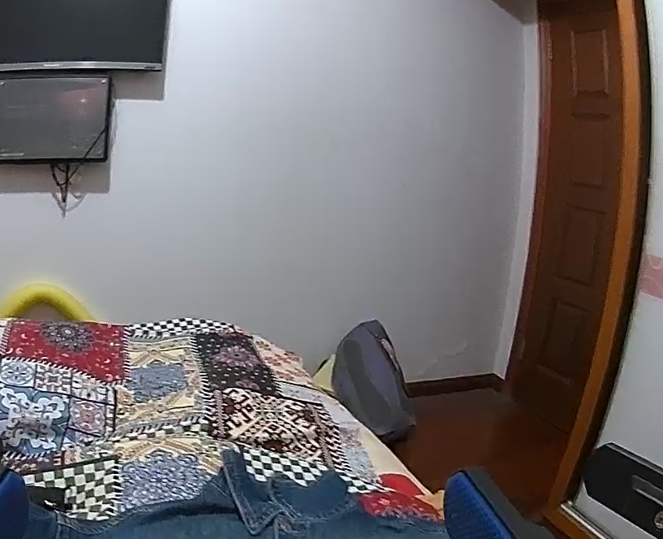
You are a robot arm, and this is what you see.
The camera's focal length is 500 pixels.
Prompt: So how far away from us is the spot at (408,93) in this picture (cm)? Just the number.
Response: 200.5

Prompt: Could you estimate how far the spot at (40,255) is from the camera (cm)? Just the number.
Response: 147.8

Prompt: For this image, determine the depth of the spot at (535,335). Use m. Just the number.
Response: 2.293

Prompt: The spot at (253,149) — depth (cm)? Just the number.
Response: 175.2

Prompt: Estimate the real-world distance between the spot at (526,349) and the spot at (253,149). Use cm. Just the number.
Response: 159.4

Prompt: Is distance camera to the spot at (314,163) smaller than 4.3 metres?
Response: yes

